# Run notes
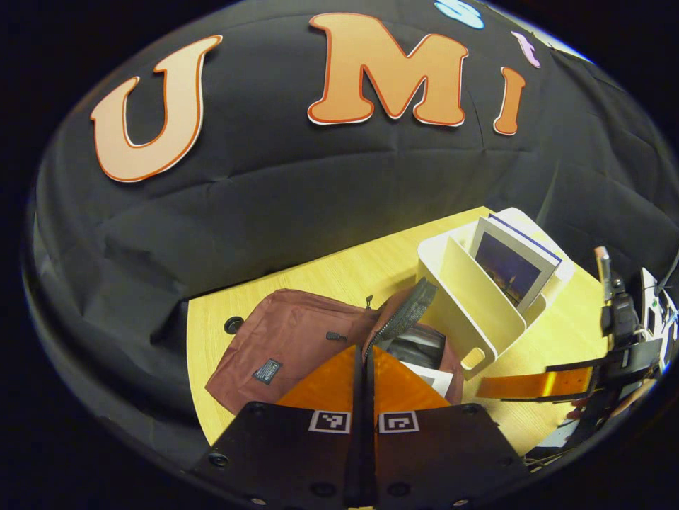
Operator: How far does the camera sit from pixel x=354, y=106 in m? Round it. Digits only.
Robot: 0.33
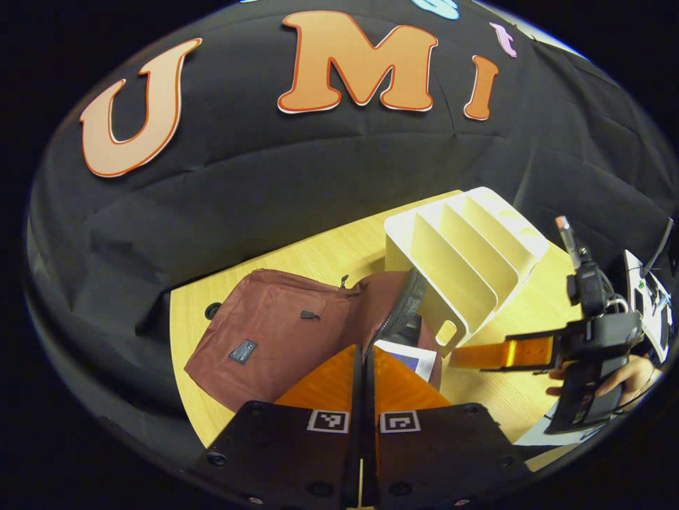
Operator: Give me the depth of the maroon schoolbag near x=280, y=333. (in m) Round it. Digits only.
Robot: 0.38
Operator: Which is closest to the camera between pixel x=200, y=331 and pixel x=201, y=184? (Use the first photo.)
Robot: pixel x=201, y=184
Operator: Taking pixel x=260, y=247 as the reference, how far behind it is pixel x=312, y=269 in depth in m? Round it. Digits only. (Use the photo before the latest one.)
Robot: 0.09
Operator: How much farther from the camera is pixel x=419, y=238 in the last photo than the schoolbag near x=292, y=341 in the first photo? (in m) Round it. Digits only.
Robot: 0.07
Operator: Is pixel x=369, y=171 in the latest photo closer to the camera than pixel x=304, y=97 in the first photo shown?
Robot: no
